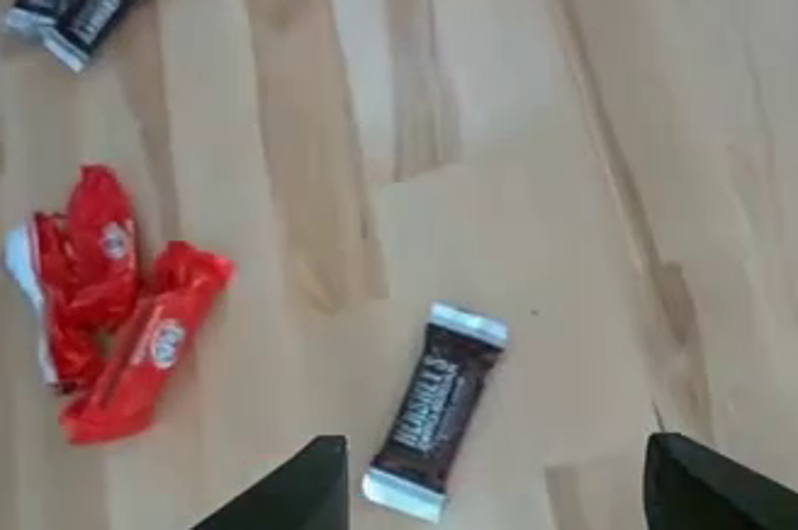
tool tip to the dark brown candy at <434, 407> along axis	167 mm
sideways offset of the dark brown candy at <434, 407> from fingertips	15 mm left
